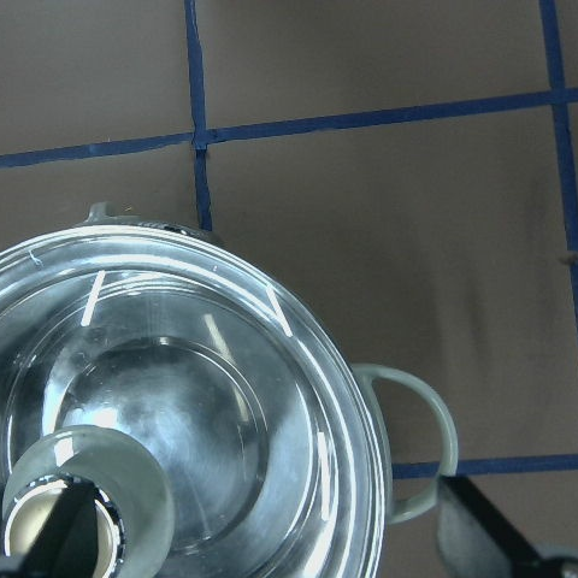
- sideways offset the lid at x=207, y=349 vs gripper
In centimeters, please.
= 2.0 to the left
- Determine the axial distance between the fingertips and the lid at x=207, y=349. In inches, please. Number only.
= 6.8
